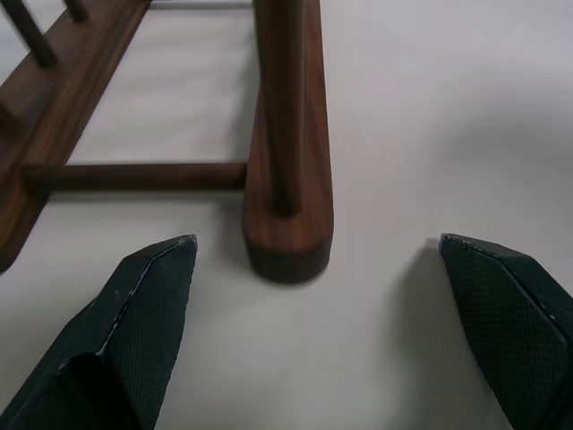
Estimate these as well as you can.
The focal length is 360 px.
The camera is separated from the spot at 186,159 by 0.122 m.
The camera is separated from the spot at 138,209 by 0.111 m.
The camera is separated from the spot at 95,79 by 0.148 m.
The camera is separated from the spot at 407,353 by 0.088 m.
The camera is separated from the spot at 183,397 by 0.081 m.
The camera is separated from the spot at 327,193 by 0.095 m.
